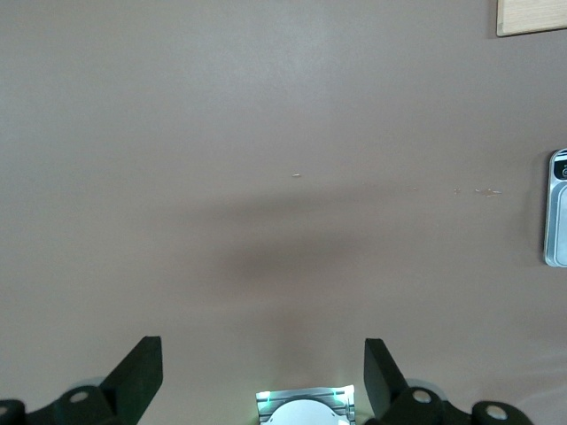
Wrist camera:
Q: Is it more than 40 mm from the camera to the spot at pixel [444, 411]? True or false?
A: True.
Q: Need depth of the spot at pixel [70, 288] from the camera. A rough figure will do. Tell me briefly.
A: Approximately 610 mm.
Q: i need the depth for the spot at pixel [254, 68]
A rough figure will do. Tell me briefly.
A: About 509 mm.
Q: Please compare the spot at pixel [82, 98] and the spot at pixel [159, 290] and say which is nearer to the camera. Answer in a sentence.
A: The spot at pixel [82, 98] is nearer.
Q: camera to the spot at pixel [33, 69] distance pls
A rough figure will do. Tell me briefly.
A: Maybe 507 mm.
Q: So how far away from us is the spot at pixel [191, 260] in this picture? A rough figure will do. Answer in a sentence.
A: Its depth is about 597 mm.
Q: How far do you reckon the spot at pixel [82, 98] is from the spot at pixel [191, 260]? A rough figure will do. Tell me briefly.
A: Straight line: 305 mm.
